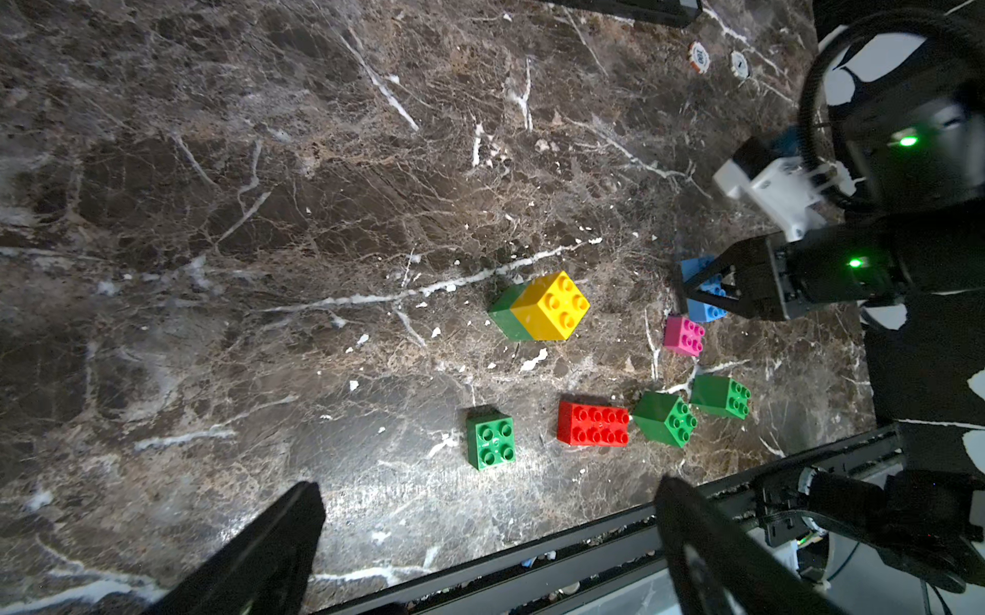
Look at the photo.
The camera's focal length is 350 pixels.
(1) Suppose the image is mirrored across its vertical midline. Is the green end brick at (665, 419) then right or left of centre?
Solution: left
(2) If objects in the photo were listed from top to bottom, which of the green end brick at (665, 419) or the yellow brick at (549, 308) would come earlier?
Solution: the yellow brick
